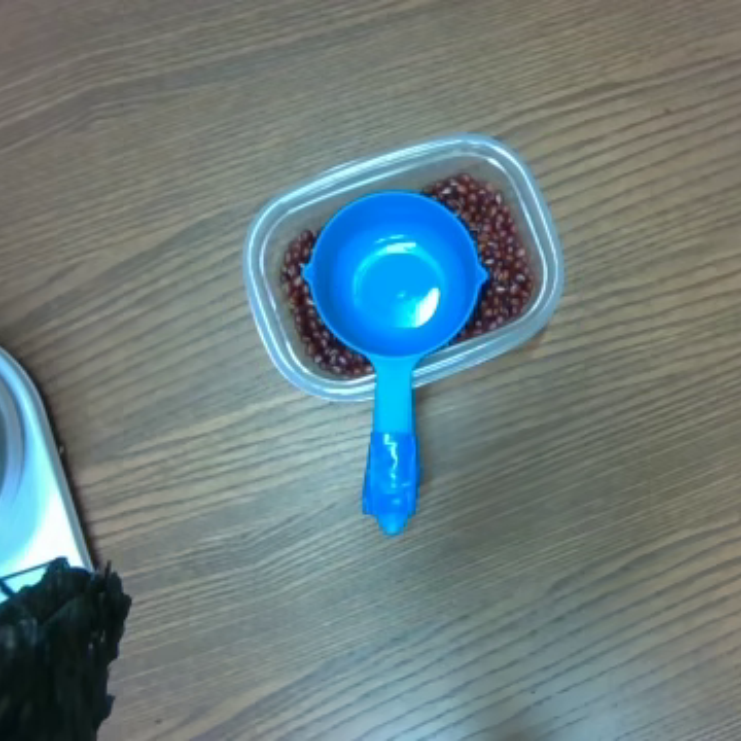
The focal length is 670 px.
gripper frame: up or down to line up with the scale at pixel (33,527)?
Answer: Down
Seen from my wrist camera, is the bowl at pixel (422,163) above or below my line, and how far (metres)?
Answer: Up by 0.023 m
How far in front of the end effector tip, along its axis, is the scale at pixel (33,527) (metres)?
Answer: 0.233 m
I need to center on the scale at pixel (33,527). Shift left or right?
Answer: Left
